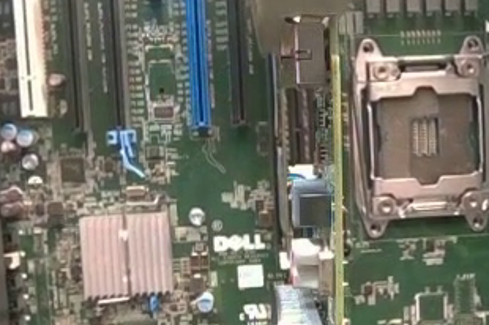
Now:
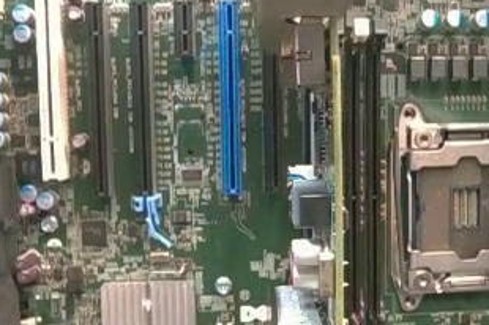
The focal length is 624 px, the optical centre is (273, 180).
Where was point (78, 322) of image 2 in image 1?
[59, 256]
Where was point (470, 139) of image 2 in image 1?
[426, 70]
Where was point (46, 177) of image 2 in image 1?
[25, 114]
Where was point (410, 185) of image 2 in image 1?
[371, 115]
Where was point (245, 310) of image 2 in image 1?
[218, 240]
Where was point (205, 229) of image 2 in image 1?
[178, 163]
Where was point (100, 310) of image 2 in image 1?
[80, 242]
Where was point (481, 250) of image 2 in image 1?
[442, 176]
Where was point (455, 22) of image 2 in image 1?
out of view
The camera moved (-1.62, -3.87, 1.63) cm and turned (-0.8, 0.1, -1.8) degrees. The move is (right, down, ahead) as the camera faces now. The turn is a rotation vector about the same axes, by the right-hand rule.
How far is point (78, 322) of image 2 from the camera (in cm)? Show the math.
Same point in image 1: (59, 256)
Lens distortion: small
Without the rotation = (59, 256) rotated by (0.8, -0.1, 1.8) degrees = (56, 240)
Disparity in y = 240 - 322 = -82 px
Pixels from centre = 240 - 180 = 60 px
Depth = (focal length * move down - pixels from centre * move ahead) / disparity = (624 * (-3.87) - 60 * 1.63) / (-82) = (-2414.88 - 97.8) / (-82) = -2512.68 / (-82) = 30.6 cm
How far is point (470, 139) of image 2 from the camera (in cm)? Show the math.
Same point in image 1: (426, 70)
Lens distortion: small
Without the rotation = (426, 70) rotated by (0.8, -0.1, 1.8) degrees = (429, 66)
Disparity in y = 66 - 139 = -73 px
Pixels from centre = 66 - 180 = -114 px
Depth = (focal length * move down - pixels from centre * move ahead) / disparity = (624 * (-3.87) - (-114) * 1.63) / (-73) = (-2414.88 - (-185.82)) / (-73) = -2229.06 / (-73) = 30.5 cm
